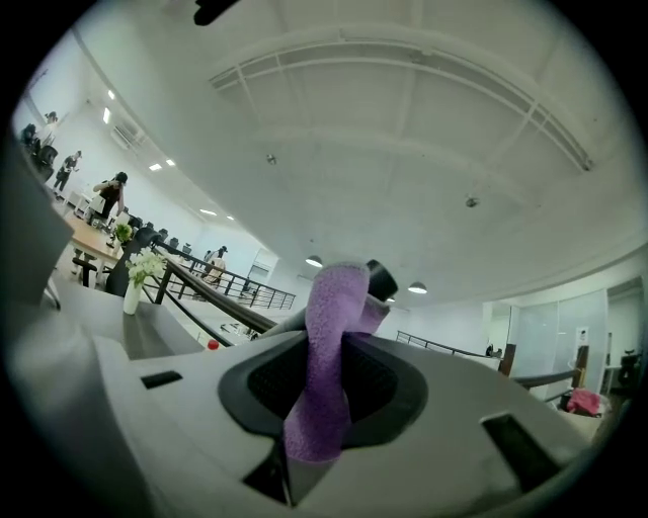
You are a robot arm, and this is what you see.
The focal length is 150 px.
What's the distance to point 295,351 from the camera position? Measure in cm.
8.1cm

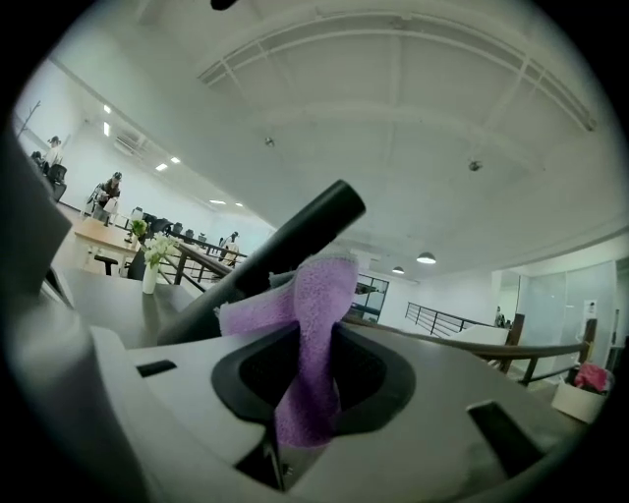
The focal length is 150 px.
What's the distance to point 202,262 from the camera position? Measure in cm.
92.0cm

